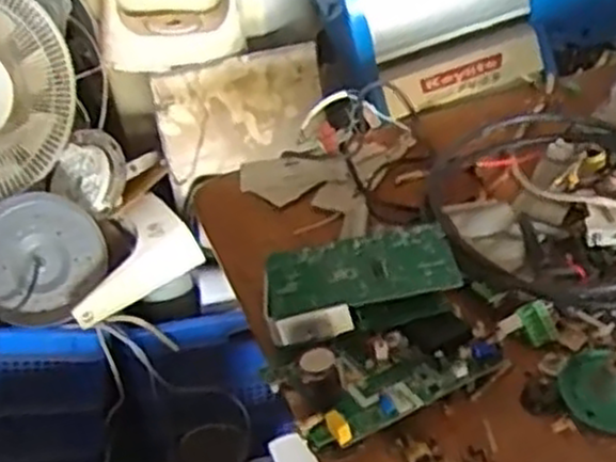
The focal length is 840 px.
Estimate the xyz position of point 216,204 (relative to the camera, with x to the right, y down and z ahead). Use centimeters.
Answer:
(-9.6, -2.8, 87.3)

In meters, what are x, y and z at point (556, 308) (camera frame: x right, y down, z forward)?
(0.191, 0.060, 0.664)

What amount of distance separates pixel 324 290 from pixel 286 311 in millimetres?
33

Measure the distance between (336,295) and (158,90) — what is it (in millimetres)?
688

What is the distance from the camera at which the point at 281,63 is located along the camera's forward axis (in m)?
1.258

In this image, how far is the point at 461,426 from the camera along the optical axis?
0.601 meters

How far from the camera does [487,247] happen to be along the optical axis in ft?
2.400

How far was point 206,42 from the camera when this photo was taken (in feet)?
4.003

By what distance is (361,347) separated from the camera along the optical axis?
0.639 m

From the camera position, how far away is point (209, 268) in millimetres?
1315

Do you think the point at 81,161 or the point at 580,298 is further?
the point at 81,161

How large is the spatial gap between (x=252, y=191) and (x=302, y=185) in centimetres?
5.4

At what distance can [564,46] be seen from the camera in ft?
4.108

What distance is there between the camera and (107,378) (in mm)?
1244

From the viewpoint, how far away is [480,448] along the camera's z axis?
58.7 centimetres

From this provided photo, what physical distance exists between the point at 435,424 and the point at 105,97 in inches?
40.86

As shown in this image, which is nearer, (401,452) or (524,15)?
(401,452)

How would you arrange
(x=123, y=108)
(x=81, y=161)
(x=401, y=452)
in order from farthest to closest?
(x=123, y=108), (x=81, y=161), (x=401, y=452)

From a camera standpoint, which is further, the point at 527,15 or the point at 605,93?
the point at 527,15

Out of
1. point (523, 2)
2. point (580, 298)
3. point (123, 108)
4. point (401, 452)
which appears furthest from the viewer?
point (123, 108)

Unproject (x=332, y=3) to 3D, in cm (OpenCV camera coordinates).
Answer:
(3.4, -31.5, 117.0)

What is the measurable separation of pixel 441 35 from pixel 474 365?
2.243 feet

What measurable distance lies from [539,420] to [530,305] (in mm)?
89
